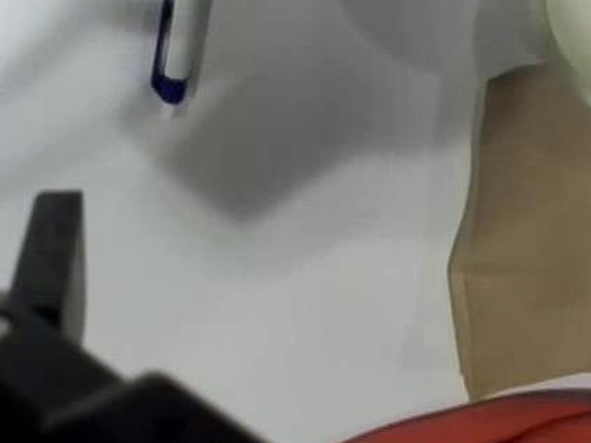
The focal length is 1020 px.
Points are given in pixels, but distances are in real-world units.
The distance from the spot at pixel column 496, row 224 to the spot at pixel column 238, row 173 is 5 inches.
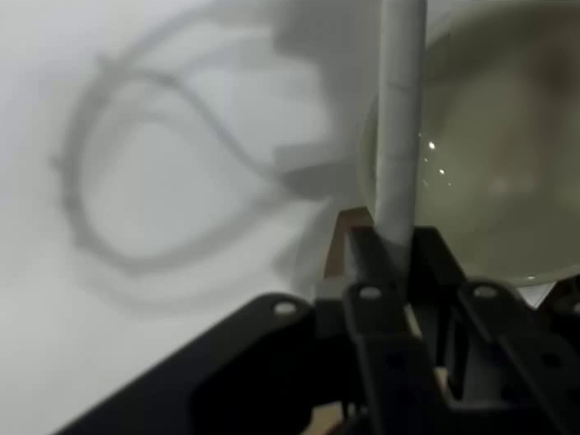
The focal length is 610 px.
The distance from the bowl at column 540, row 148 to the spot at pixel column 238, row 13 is 6 inches.
